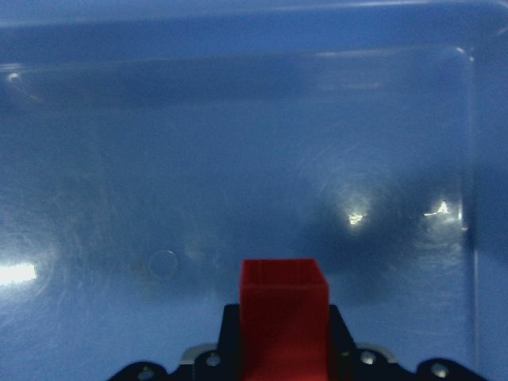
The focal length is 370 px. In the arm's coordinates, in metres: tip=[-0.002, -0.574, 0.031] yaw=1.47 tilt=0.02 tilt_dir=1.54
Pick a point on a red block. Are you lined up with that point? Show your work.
Red block: at (284, 309)
Spot straight below the gripper: (284, 323)
Gap right in the picture ≈ -0.003 m
Gap up in the picture ≈ 0.019 m
Picture right, in the arm's axes = (cos(yaw), sin(yaw)) = (cos(1.47), sin(1.47)) = (0.101, 0.995)
Picture up, in the arm's axes = (-sin(yaw), cos(yaw)) = (-0.995, 0.101)
Move = gap right × picture right + gap up × picture up = -0.003 × (0.101, 0.995) + 0.019 × (-0.995, 0.101) = (-0.019, -0.001) m
Target = tip + move = (-0.002, -0.574) + (-0.019, -0.001) = (-0.021, -0.575) m
Length of the move = √((-0.019)² + (-0.001)²) = 0.019 m
Lined up (within 0.02 m)? 0.019 < 0.02, so yes
